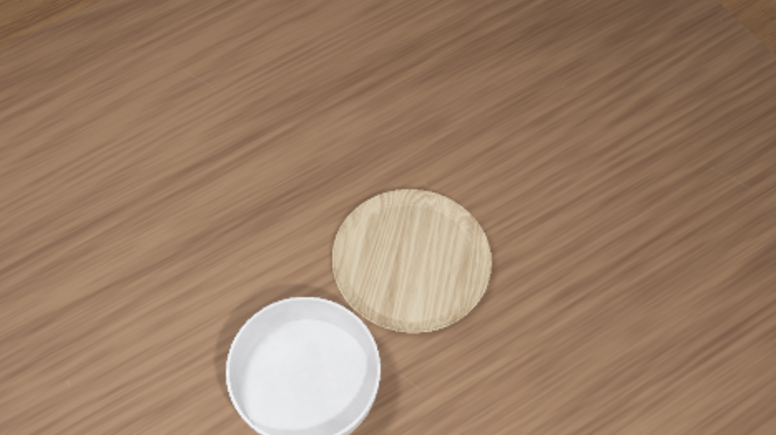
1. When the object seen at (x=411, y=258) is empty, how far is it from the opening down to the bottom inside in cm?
0.8 cm
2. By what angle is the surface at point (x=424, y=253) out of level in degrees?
0 degrees
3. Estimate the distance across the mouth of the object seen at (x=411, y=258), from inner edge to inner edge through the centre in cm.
14.5 cm
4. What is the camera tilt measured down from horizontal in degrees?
61 degrees
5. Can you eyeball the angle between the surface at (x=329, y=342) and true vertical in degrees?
90 degrees
